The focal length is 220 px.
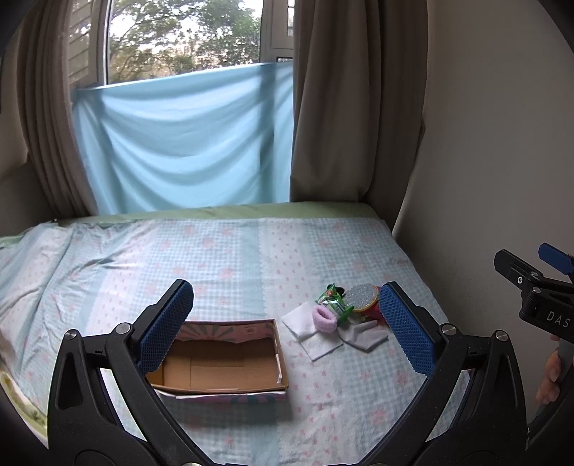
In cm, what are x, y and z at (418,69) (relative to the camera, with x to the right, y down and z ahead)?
(55.3, -63.5, 64.7)

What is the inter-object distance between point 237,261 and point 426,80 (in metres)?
1.063

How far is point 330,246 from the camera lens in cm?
79.1

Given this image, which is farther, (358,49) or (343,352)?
(358,49)

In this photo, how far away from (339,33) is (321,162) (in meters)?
0.561

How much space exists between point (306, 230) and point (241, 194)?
0.519 meters

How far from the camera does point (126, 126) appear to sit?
85.0 cm

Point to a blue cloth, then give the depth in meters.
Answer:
(187, 143), 0.982 meters

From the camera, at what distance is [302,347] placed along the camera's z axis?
0.498m

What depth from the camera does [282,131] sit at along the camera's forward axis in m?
1.034

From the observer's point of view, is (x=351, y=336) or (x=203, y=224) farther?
(x=203, y=224)

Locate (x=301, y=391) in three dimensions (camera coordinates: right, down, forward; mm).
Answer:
(32, 399, 397)

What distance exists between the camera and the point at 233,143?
3.375ft

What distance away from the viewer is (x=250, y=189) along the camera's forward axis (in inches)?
47.28

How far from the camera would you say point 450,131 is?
63.1 centimetres

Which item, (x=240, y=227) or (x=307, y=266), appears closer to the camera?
(x=307, y=266)

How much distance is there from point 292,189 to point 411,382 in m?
0.910

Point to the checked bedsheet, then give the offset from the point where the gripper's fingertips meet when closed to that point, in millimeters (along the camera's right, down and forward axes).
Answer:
(250, 251), offset (-128, 76, 631)

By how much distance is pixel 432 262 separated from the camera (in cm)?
79.6

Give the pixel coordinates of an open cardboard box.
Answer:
(219,362)
